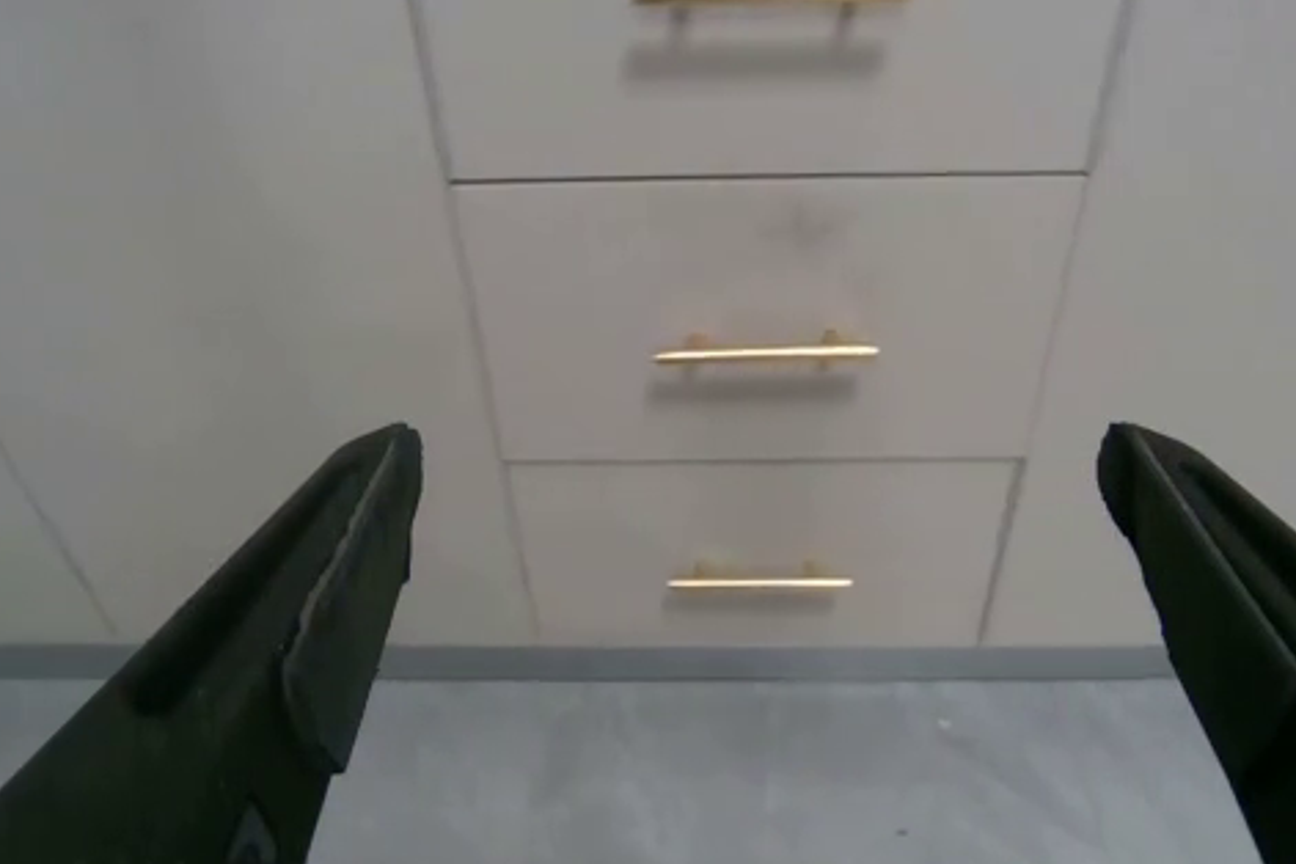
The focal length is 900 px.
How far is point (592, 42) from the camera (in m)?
0.530
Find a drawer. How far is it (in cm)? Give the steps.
Pixel: (598, 86)
Edges: (433, 77), (1102, 77)
Size in the image = 1102 - 433 = 669 px
Actual size ~ 40.5 cm
Distance from the camera = focal length * actual size / size in the image = 900 * 40.5 / 669 = 54.5 cm
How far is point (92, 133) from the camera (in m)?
0.569
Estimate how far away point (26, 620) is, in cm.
89.9
